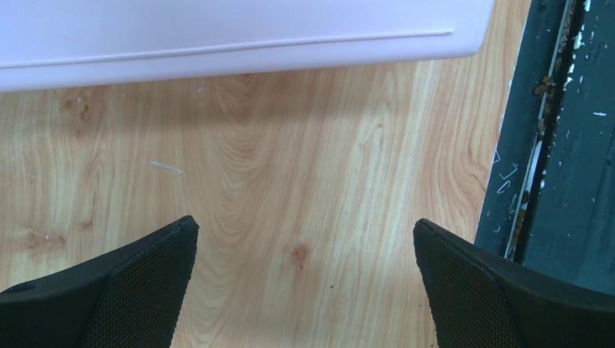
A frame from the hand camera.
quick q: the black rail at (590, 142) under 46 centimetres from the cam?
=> yes
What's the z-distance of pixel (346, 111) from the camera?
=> 23.6 centimetres
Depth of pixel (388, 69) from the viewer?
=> 23.5 centimetres
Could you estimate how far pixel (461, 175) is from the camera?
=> 24.1 centimetres
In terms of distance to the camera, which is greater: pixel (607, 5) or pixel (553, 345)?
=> pixel (607, 5)
